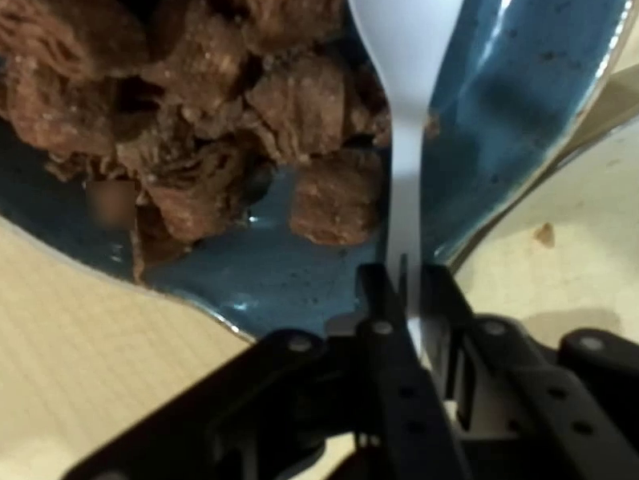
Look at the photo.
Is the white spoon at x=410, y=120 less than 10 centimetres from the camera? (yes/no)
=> No.
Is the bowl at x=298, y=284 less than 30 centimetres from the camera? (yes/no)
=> Yes.
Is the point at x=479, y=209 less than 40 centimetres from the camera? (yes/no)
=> Yes.
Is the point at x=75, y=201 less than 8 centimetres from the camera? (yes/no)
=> No.
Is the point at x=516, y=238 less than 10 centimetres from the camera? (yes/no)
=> No.
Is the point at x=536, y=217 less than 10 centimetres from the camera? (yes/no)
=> No.
